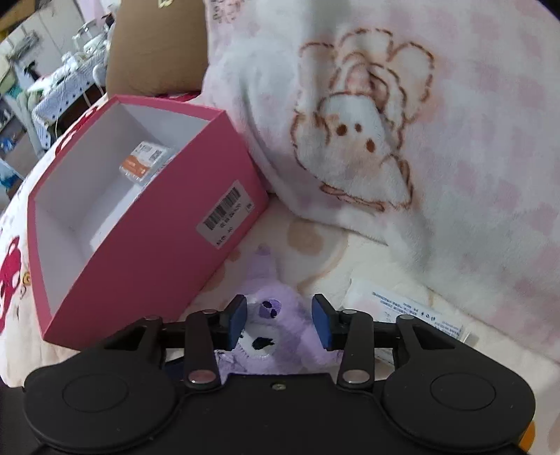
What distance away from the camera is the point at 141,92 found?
1.458 feet

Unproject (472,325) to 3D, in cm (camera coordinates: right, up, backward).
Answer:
(13.0, -5.5, -13.4)

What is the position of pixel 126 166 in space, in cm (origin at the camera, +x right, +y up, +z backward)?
(-20.1, 10.3, -29.7)

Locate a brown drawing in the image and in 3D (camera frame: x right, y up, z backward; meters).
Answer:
(368,140), at (0.052, 0.059, -0.136)

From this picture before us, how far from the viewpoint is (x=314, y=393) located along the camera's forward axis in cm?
5.3

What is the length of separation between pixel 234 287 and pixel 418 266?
5.48 inches

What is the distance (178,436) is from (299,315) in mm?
117

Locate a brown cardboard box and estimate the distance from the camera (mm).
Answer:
[158,53], 333 mm

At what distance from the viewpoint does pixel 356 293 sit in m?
0.158

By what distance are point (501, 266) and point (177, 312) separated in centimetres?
23.8

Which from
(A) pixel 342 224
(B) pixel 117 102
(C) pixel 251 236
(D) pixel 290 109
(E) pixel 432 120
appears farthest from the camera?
(B) pixel 117 102

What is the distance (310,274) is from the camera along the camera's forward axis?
0.626ft

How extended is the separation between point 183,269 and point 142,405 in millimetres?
154

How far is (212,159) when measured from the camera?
163mm

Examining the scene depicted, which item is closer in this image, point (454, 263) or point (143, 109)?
point (454, 263)

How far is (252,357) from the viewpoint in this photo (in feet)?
0.474

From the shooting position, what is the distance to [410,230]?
5.82 inches

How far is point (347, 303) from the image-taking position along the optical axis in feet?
0.516

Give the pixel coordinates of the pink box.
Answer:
[147, 231]

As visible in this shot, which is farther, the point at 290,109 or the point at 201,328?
the point at 290,109
